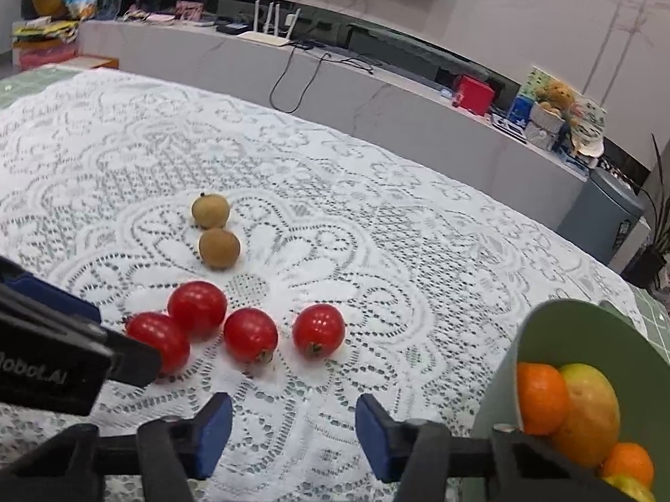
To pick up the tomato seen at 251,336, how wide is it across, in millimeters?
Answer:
29 millimeters.
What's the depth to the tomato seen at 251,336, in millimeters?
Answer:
207 millimeters.
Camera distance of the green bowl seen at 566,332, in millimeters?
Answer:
202 millimeters.
